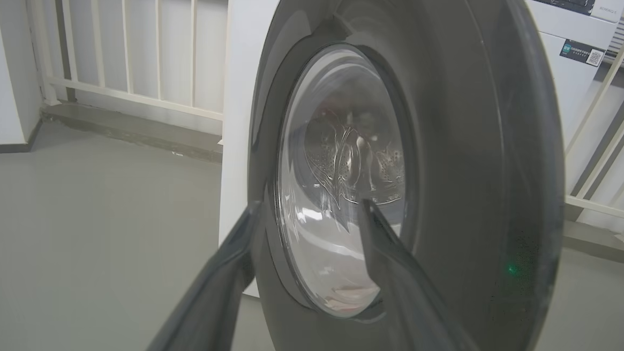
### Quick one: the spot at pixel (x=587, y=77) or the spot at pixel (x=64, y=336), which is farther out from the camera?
the spot at pixel (x=64, y=336)

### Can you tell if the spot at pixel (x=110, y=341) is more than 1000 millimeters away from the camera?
no

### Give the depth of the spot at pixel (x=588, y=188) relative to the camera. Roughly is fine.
1421 millimeters

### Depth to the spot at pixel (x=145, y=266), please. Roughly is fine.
714 millimeters

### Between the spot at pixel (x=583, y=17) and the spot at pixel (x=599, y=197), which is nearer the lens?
the spot at pixel (x=583, y=17)

